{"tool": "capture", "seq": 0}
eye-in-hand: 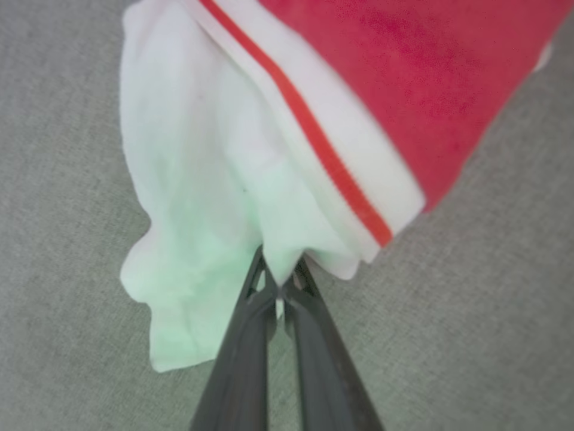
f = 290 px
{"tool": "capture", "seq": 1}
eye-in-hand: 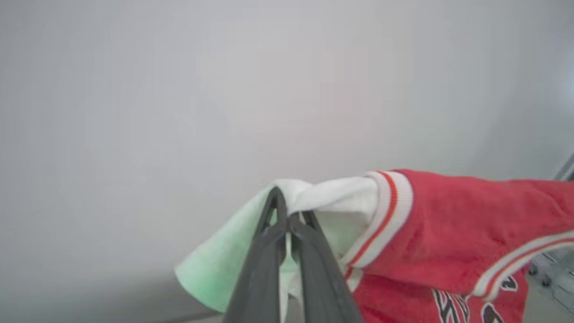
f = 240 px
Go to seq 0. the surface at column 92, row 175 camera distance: 13 cm
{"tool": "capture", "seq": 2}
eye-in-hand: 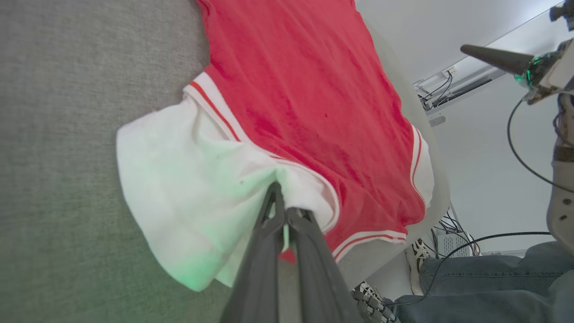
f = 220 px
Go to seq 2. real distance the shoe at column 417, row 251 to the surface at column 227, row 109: 103 cm
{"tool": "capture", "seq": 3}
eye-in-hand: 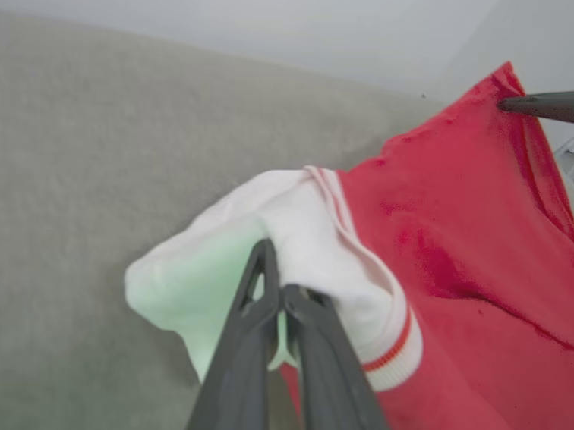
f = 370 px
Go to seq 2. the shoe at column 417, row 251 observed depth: 89 cm
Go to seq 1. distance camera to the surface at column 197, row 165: 28 cm
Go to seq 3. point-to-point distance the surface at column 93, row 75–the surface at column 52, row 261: 14 cm
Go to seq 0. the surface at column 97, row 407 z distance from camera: 14 cm
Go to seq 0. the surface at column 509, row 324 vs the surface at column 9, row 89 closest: the surface at column 509, row 324
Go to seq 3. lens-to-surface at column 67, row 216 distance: 18 cm
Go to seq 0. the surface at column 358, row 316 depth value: 11 cm
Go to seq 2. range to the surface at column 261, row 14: 19 cm
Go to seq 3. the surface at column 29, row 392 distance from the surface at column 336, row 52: 53 cm
